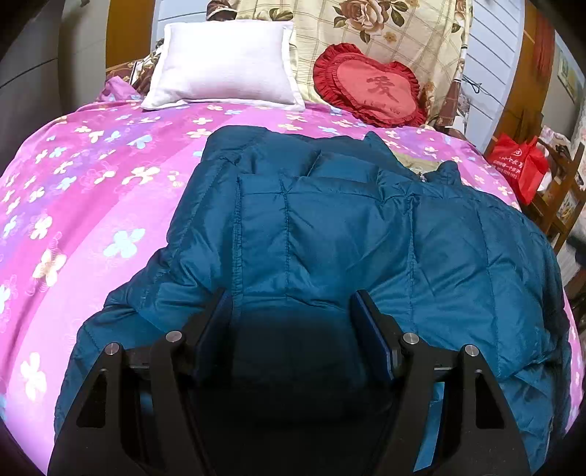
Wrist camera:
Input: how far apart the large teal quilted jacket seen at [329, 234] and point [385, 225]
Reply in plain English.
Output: I get 1.7 inches.
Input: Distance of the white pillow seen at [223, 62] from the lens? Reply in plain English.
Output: Looks like 16.8 inches.
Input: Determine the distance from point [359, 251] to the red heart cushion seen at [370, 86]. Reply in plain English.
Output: approx 30.0 inches
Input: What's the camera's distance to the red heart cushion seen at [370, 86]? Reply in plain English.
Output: I'd estimate 24.1 inches.
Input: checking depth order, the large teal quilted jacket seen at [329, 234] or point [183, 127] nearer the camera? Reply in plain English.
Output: The large teal quilted jacket seen at [329, 234] is the nearer one.
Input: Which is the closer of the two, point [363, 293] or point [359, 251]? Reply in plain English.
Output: Point [363, 293], by the look of it.
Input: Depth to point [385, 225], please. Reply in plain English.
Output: 5.5 inches, roughly.
